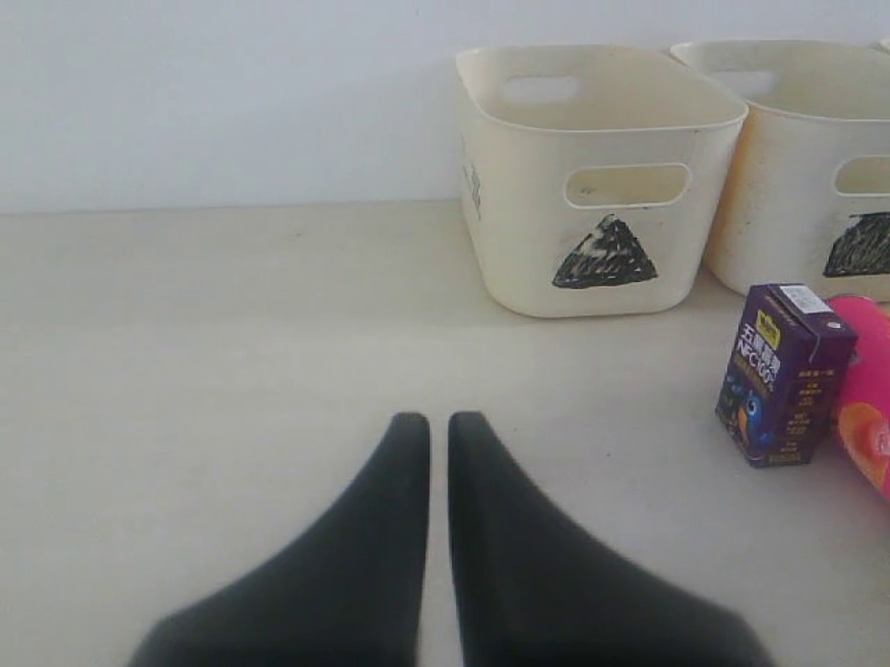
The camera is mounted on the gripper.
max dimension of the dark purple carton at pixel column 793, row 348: 10 cm.
